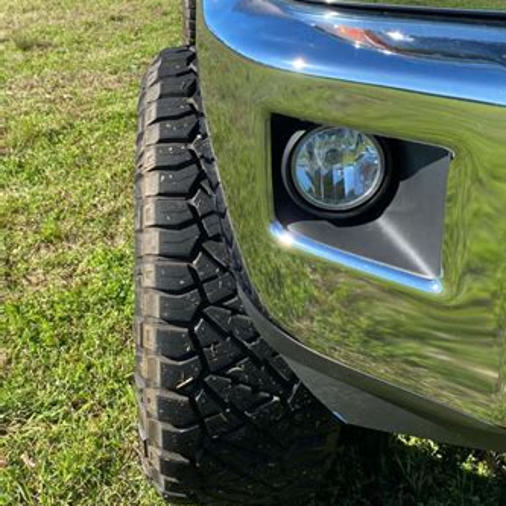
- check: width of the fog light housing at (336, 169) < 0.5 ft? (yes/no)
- Yes
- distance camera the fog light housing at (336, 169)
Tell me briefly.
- 4.3 ft.
